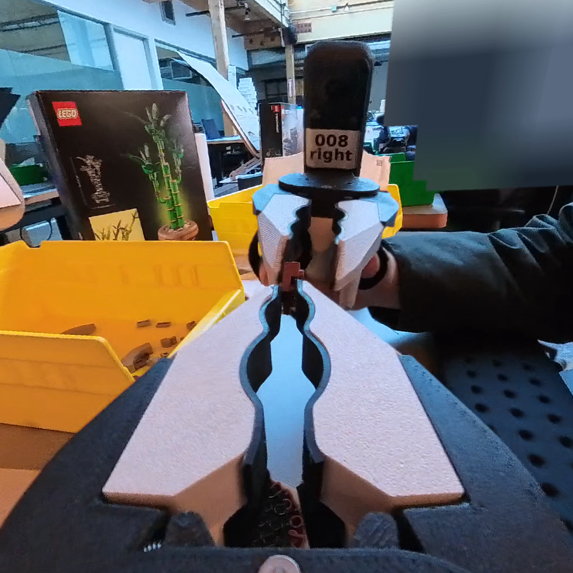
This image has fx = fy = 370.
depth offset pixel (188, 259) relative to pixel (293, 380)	91 millimeters
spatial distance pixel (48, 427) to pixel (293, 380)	207 millimeters
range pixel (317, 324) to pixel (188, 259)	347 millimeters
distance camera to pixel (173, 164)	566 millimeters
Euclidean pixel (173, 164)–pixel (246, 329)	520 millimeters
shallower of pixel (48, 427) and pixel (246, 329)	Pixel (246, 329)
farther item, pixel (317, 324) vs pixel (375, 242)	Pixel (375, 242)
